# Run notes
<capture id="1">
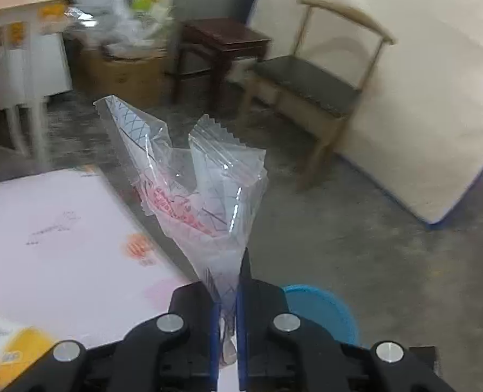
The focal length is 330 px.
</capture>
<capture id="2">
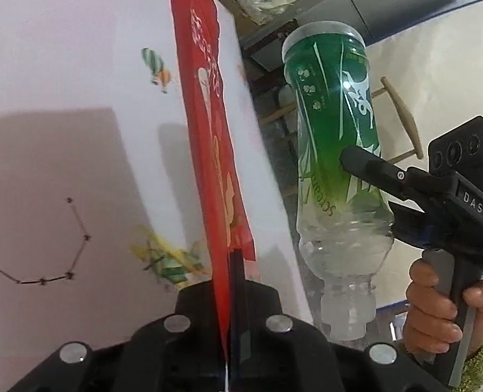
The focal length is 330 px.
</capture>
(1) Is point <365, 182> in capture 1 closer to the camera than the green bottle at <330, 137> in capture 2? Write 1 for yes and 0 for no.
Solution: 0
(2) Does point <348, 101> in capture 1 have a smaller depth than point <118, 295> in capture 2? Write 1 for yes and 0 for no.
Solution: 0
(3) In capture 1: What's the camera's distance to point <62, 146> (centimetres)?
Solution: 119.9
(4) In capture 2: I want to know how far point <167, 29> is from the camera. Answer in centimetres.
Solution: 36.8
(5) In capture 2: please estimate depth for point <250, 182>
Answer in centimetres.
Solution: 39.5
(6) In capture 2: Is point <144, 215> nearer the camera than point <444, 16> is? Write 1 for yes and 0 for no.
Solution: 1
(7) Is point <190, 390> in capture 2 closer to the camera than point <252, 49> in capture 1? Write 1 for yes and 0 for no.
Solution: 1
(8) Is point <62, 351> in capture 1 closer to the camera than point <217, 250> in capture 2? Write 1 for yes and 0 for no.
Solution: 1
